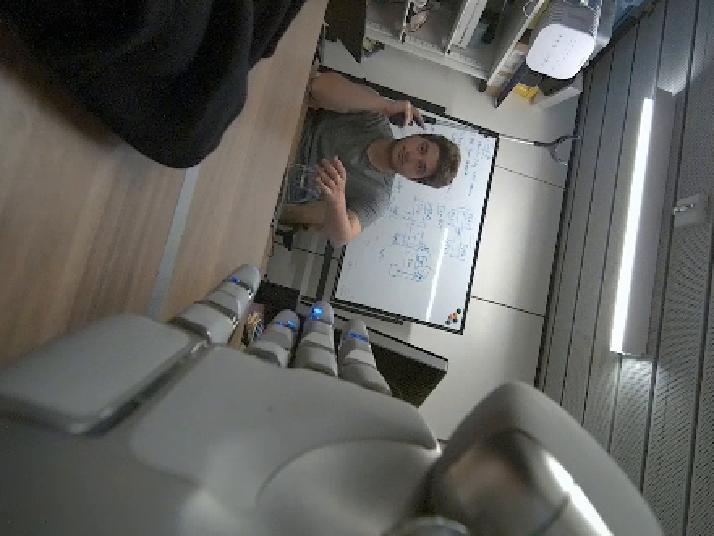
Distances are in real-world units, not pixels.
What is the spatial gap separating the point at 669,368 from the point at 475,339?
3.334 feet

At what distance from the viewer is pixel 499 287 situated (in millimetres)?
2270

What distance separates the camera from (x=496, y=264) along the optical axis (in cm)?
229.1

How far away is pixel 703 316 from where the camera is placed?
1281 mm

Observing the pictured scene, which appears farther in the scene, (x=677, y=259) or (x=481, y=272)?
(x=481, y=272)

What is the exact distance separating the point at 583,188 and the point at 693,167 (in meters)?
0.724

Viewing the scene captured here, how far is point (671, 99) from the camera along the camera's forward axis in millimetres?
1674

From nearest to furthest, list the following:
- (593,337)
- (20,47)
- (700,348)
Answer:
(20,47) < (700,348) < (593,337)

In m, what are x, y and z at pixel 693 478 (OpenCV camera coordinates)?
(1.227, 0.708, 1.166)

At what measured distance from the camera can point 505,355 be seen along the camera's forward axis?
2211mm

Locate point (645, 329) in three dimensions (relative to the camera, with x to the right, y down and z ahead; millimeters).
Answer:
(1319, 260, 1513)

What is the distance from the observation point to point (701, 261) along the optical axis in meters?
1.343

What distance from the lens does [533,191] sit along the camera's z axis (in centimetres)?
237.7

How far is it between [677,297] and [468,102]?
5.472ft

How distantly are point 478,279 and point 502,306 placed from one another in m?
0.231

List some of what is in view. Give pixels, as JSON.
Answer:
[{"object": "hoodie", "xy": [164, 59]}]

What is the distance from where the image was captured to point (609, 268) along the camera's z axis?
1.820 m
